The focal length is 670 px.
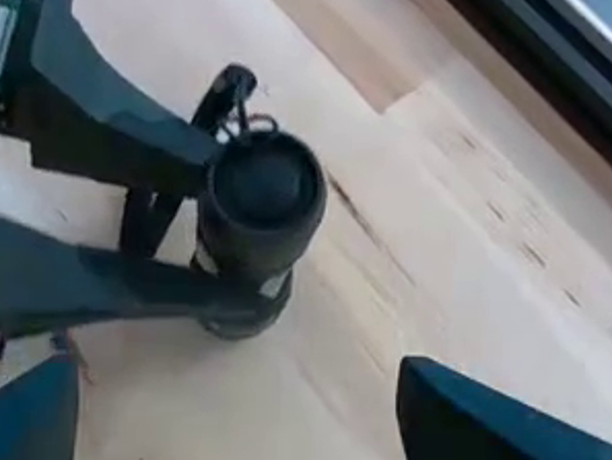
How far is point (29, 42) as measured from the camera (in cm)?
14.5

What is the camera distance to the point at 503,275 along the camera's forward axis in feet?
0.834

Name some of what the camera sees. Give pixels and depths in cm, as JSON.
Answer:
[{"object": "flashlight", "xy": [264, 201], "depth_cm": 14.2}]

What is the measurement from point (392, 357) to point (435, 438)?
14.6 centimetres

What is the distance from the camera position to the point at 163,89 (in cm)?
25.9

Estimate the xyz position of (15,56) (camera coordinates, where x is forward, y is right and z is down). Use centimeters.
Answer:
(14.6, -6.5, -3.9)

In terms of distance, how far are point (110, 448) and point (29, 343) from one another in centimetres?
4.7

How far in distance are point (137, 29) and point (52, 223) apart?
0.085m

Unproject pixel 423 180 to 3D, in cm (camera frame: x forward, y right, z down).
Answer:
(26.1, 4.2, -1.8)

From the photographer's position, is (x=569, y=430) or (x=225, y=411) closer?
(x=569, y=430)

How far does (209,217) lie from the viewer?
5.69 inches

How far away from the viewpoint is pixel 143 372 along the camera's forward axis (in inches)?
8.95

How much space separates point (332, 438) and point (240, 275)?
94mm

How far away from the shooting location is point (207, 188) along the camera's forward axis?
0.141 m

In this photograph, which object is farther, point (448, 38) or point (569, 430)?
point (448, 38)

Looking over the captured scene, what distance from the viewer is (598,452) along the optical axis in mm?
78

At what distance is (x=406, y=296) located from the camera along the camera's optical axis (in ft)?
0.812

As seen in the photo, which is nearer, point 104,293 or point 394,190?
point 104,293
